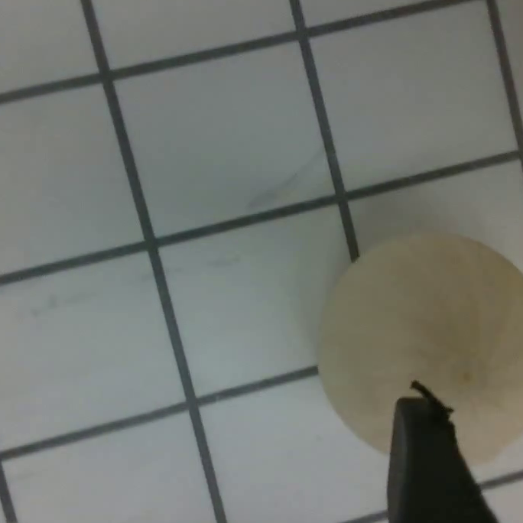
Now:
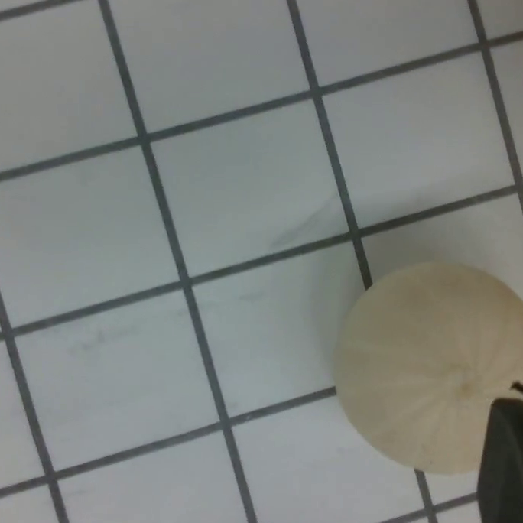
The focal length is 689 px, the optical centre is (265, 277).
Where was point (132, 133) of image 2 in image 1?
[93, 68]
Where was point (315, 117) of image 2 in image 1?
[300, 63]
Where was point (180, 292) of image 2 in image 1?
[144, 254]
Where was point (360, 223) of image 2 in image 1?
[347, 185]
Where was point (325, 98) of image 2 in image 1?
[312, 41]
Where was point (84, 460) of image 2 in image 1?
[32, 440]
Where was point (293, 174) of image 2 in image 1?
[275, 128]
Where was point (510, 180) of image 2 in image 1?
[512, 145]
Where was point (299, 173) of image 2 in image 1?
[282, 126]
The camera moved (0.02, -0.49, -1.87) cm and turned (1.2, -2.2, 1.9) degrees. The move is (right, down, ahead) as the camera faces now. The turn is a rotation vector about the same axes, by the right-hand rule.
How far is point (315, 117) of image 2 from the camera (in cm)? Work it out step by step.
Same point in image 1: (300, 63)
Lens distortion: small
Without the rotation = (300, 63) rotated by (-1.2, 2.2, -1.9) degrees = (319, 77)
Disparity in y = 77 - 117 = -40 px
Pixels from centre = 77 - 277 = -200 px
Depth = (focal length * move down - pixels from centre * move ahead) / disparity = (689 * (-0.49) - (-200) * (-1.87)) / (-40) = (-337.61 - 374) / (-40) = -711.61 / (-40) = 17.8 cm
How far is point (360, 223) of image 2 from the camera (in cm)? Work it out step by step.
Same point in image 1: (347, 185)
Lens distortion: small
Without the rotation = (347, 185) rotated by (-1.2, 2.2, -1.9) degrees = (371, 196)
Disparity in y = 196 - 223 = -27 px
Pixels from centre = 196 - 277 = -81 px
Depth = (focal length * move down - pixels from centre * move ahead) / disparity = (689 * (-0.49) - (-81) * (-1.87)) / (-27) = (-337.61 - 151.47) / (-27) = -489.08 / (-27) = 18.1 cm
